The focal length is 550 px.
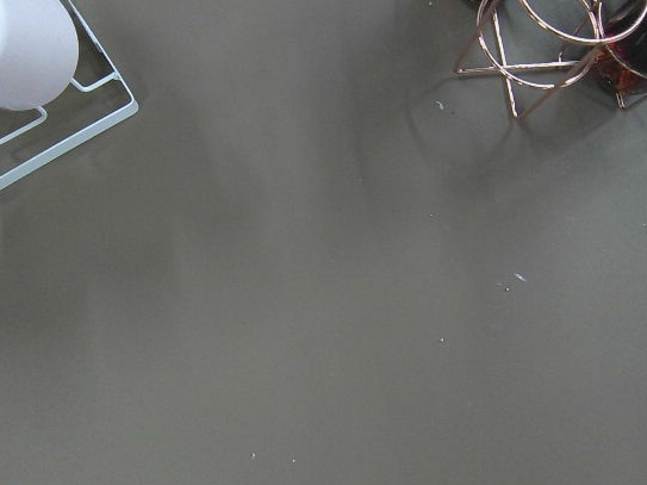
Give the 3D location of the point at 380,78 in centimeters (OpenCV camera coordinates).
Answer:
(4.4, -12.7, 42.7)

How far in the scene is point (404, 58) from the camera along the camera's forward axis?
16.98 inches

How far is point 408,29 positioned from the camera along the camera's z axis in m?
0.436

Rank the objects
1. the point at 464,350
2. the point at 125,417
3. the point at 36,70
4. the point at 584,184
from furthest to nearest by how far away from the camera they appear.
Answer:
the point at 584,184
the point at 464,350
the point at 125,417
the point at 36,70

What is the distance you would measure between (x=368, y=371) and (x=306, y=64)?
23.4 cm

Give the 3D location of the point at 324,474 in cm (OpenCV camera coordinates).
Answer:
(0.1, 15.6, 37.3)

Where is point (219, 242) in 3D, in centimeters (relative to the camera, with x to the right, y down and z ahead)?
(-7.4, 0.0, 39.5)

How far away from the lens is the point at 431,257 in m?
0.405

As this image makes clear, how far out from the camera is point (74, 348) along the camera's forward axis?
376 millimetres

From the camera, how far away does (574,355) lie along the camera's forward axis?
40.0 cm

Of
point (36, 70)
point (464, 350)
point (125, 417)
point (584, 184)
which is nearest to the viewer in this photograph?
point (36, 70)

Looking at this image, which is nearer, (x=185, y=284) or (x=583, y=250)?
(x=185, y=284)

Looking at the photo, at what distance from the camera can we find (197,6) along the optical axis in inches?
16.76

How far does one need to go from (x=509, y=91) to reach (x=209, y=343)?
297 mm

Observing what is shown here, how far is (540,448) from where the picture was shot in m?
0.386

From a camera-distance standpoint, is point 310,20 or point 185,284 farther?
point 310,20

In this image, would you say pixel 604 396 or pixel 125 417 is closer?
pixel 125 417

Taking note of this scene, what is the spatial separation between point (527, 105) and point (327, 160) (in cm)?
16.6

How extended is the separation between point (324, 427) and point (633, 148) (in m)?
0.320

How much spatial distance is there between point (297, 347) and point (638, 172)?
296 millimetres

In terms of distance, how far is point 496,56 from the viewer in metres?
0.439

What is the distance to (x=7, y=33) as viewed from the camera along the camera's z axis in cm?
25.3

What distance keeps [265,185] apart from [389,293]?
4.72 inches
